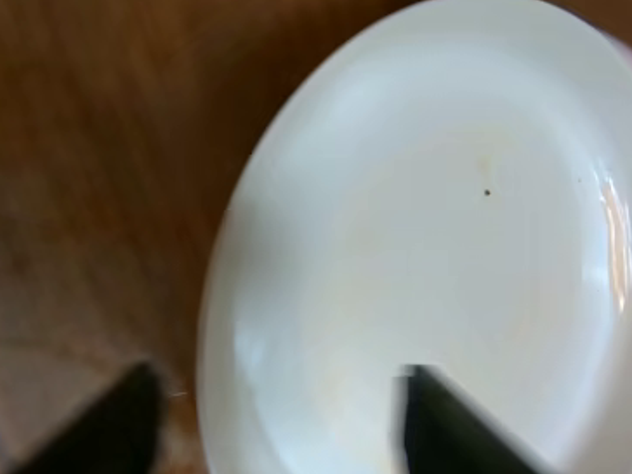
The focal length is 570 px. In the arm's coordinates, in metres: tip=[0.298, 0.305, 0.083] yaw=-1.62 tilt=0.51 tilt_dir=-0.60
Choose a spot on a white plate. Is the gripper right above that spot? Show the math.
White plate: at (454, 243)
Going straight down, the gripper lands at: (202, 289)
Gap right in the image ≈ 0.086 m
Gap up in the image ≈ 0.013 m
Image right, in the arm's axes = (cos(yaw), sin(yaw)) = (cos(-1.62), sin(-1.62)) = (-0.049, -0.999)
Image up, in the arm's axes = (-sin(yaw), cos(yaw)) = (0.999, -0.049)
Move = gap right · image right + gap up · image up = 0.086 · (-0.049, -0.999) + 0.013 · (0.999, -0.049) = (0.009, -0.087) m
Target = tip + move = (0.298, 0.305) + (0.009, -0.087) = (0.307, 0.218) m
Length of the move = √(0.009² + (-0.087)²) = 0.087 m
Lined up (within 0.02 m)? 0.087 ≥ 0.02, so no
